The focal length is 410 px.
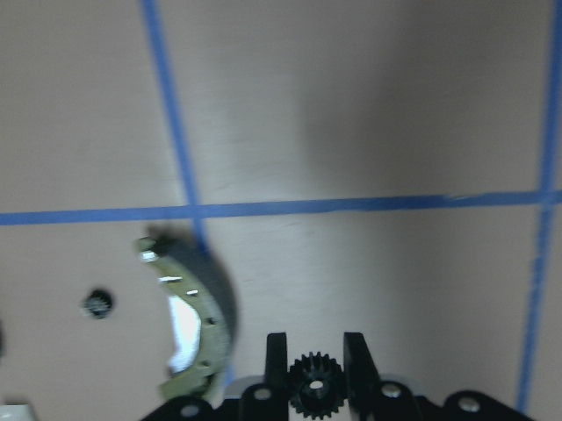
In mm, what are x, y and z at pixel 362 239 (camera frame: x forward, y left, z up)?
(287, -56, -20)

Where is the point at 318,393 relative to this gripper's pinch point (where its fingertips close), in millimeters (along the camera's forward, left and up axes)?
(-21, 1, -4)

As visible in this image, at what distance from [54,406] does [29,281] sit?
0.436 ft

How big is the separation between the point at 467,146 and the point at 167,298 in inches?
9.46

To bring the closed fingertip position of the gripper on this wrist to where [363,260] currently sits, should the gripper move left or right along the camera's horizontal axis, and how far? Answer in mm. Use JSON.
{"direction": "right", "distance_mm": 45}

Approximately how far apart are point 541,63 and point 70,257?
0.341 meters

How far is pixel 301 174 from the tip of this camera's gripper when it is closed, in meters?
0.139

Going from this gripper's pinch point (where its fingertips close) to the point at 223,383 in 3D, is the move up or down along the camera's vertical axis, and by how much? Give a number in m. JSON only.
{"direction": "down", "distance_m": 0.086}

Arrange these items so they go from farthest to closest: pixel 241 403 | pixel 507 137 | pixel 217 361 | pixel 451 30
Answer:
pixel 217 361, pixel 507 137, pixel 451 30, pixel 241 403

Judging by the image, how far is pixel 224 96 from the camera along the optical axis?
256 millimetres

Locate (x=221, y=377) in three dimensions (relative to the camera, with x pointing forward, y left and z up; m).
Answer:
(0.331, 0.050, -0.135)

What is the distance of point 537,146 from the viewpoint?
25.5 centimetres

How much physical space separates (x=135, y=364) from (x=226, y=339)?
98mm

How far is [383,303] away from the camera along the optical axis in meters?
0.306

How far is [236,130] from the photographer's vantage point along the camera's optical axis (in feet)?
0.863

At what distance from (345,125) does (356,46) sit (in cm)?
4.6

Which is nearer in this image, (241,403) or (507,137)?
(241,403)

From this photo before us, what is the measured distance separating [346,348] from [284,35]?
181mm

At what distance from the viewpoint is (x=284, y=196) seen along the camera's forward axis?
0.911 feet

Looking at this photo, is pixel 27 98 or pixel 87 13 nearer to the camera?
pixel 87 13

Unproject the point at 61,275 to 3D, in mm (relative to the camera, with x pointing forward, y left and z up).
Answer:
(314, 171, -49)

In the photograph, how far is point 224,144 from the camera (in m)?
0.267

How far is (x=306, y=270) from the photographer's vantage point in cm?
29.7

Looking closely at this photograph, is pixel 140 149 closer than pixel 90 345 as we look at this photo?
Yes

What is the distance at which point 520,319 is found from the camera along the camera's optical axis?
0.304 m

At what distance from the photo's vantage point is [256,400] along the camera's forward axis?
0.110 meters

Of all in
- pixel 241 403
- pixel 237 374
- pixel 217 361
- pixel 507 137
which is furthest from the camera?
pixel 237 374
